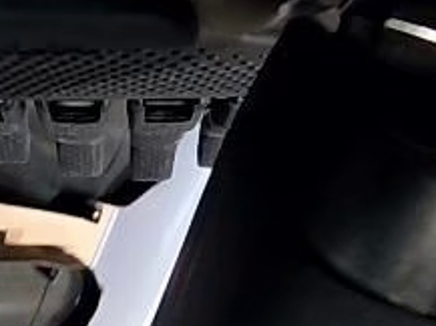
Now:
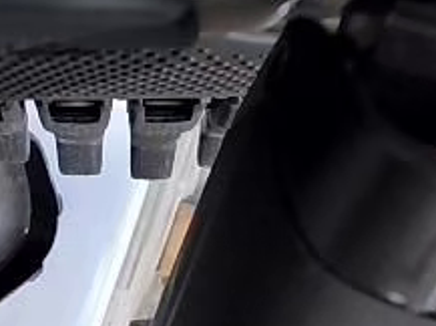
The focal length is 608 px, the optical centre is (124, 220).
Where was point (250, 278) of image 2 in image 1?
on the gripper
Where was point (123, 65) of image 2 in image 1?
on the gripper
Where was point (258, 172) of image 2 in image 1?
on the gripper
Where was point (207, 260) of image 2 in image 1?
on the gripper
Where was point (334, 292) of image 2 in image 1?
on the gripper
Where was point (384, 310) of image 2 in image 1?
on the gripper
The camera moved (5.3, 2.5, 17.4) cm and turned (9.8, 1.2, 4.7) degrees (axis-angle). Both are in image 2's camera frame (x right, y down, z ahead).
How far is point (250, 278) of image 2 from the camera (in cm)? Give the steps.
Match in image 1: it moves with the camera, so can't triangulate
Depth ≈ 5.5 cm
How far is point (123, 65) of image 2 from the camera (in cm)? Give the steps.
Match in image 1: it moves with the camera, so can't triangulate
Depth ≈ 8.5 cm
